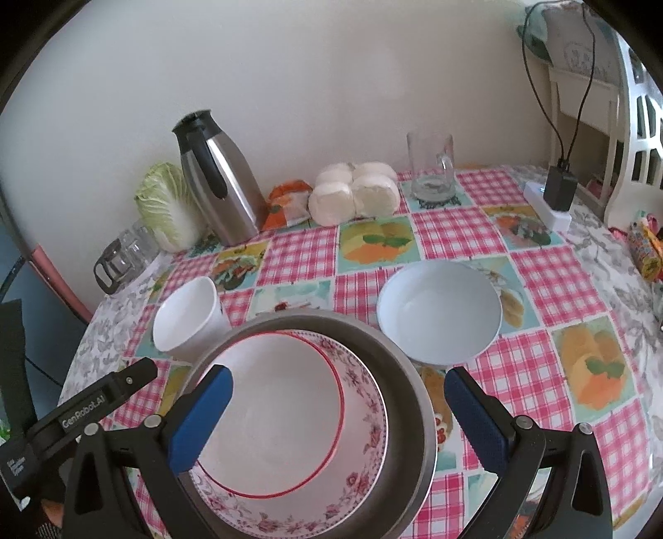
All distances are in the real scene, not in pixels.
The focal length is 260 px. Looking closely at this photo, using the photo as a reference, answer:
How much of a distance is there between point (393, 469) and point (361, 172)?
0.40 meters

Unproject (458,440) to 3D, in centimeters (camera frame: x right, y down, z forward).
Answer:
(10.5, 12.7, 17.4)

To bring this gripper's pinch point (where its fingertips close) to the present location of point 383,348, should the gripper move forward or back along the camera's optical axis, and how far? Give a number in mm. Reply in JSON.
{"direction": "forward", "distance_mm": 59}

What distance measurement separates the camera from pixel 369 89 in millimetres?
401

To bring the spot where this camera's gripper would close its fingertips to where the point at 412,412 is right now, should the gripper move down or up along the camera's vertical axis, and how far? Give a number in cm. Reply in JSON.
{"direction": "down", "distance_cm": 4.5}

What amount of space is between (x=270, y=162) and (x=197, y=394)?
580 mm

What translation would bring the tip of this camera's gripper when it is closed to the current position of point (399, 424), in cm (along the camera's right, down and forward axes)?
(4.2, 5.3, 2.4)

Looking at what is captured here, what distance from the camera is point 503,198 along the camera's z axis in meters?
0.37

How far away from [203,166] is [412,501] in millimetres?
453

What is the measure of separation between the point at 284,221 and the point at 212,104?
0.36m

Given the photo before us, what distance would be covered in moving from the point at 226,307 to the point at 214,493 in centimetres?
26.7

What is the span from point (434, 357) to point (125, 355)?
509mm

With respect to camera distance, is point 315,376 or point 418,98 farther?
point 418,98

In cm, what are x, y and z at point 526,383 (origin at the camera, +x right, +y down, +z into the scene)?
(18.3, 8.8, 18.2)

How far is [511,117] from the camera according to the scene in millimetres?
385

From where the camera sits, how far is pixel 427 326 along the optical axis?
229 millimetres

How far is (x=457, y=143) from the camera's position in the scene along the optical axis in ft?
1.53

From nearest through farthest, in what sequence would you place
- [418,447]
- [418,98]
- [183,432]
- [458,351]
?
[183,432]
[418,447]
[458,351]
[418,98]

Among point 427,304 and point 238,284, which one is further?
point 238,284

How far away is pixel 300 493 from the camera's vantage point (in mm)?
147

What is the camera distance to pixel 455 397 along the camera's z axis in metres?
0.09

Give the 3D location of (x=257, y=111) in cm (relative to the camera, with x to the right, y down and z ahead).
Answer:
(-17.2, -39.8, 43.8)

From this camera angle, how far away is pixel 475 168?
44.7 centimetres

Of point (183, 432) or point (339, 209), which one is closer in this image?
point (183, 432)

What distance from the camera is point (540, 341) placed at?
202 millimetres

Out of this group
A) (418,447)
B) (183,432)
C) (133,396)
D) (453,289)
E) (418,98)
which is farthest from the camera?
(418,98)

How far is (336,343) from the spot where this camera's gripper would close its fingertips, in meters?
0.07
